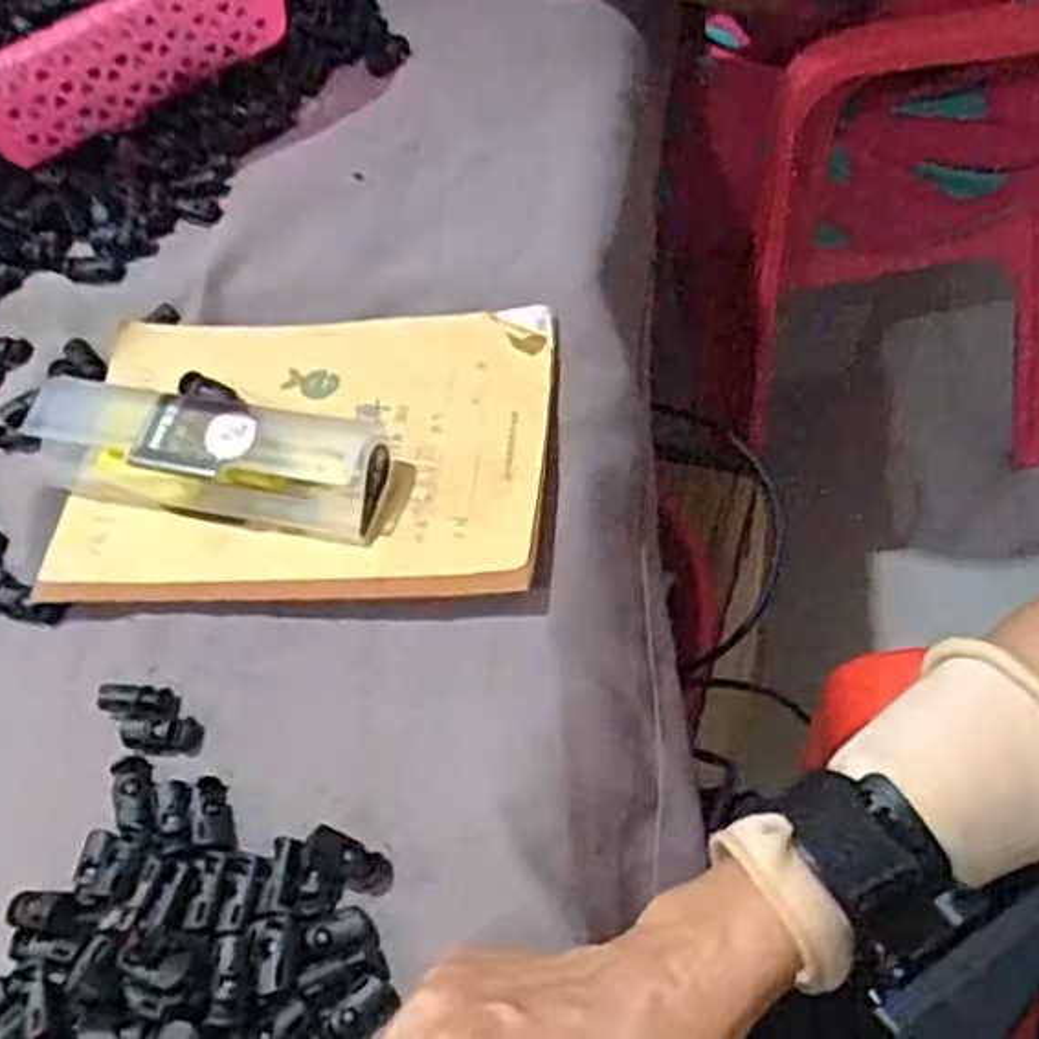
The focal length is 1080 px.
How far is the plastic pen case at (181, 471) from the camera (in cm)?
45.1
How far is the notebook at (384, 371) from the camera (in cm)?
46.5
